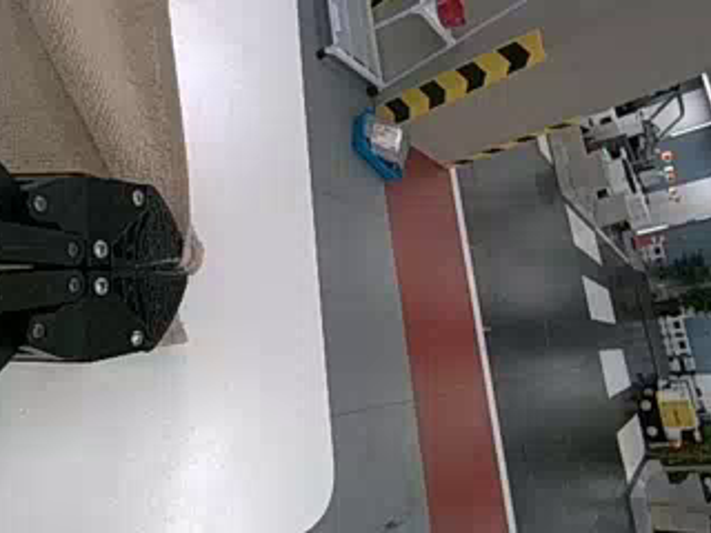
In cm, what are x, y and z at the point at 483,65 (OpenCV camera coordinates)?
(54.7, -86.3, 206.6)

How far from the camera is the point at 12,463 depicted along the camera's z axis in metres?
0.213

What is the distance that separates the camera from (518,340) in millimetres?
3456

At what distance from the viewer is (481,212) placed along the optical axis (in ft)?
11.193

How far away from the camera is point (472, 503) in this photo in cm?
231.1

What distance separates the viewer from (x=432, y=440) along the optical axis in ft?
6.966

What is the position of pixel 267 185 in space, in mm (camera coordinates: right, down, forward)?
(-71, -66, 389)

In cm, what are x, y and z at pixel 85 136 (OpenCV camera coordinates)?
(-15.2, -7.3, 26.8)

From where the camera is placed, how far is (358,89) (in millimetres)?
2282

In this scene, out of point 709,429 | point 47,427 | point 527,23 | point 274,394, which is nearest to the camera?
point 47,427

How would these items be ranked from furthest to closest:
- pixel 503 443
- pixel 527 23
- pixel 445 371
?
1. pixel 503 443
2. pixel 445 371
3. pixel 527 23

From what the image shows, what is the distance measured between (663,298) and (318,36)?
44.635ft

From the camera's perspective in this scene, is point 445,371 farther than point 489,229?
No

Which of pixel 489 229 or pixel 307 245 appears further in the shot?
pixel 489 229

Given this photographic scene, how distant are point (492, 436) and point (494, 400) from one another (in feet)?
0.704

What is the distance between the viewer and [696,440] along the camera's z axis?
699.7cm

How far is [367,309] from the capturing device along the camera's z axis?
1.929m

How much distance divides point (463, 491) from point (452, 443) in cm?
22.6

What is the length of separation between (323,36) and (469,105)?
2.491ft

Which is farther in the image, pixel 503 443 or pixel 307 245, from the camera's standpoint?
pixel 503 443

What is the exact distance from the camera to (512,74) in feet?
6.917

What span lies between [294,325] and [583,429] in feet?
15.646

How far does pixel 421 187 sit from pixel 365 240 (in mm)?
744
